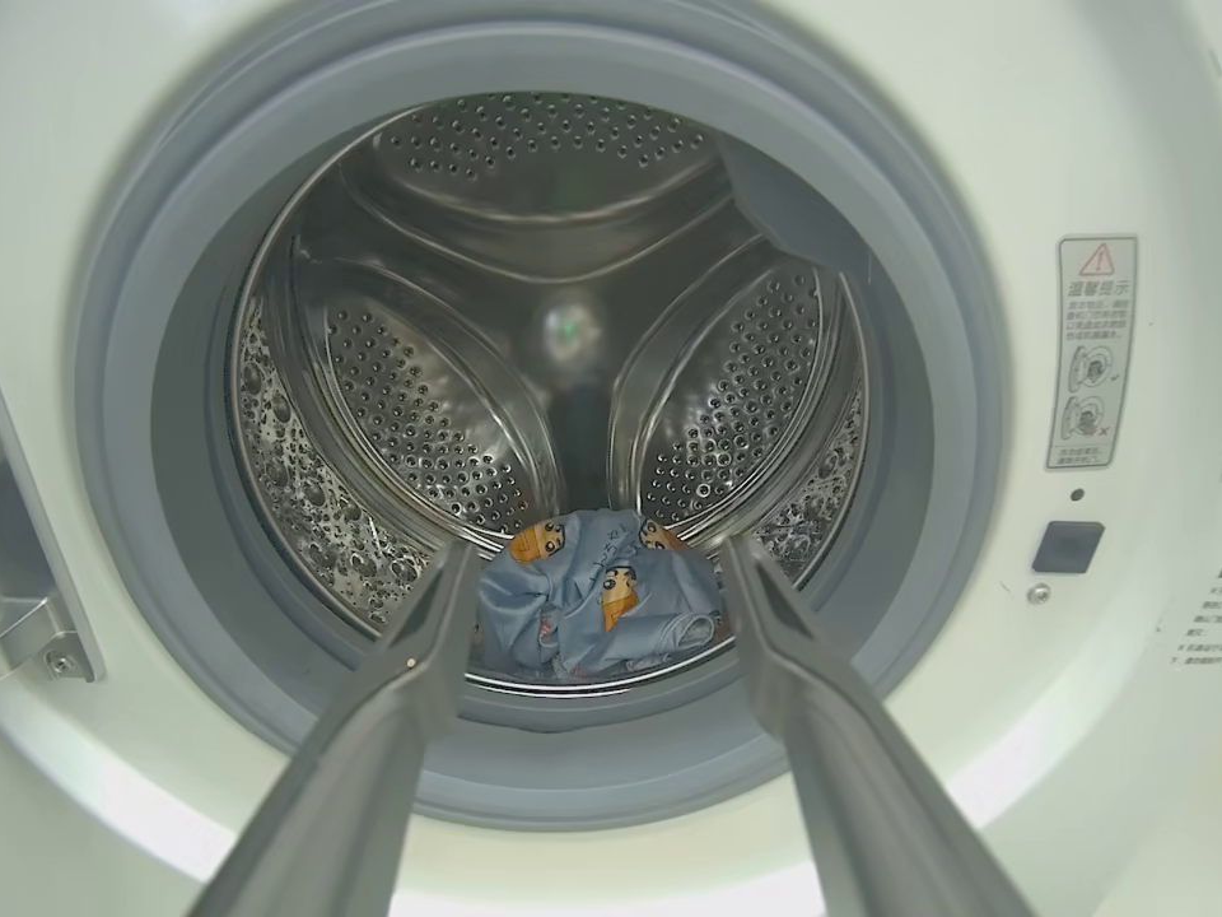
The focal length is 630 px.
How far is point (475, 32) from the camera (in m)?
0.160
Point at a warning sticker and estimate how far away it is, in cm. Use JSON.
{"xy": [1099, 256], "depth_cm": 17.5}
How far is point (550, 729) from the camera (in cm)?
29.8
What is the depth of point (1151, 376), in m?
0.189
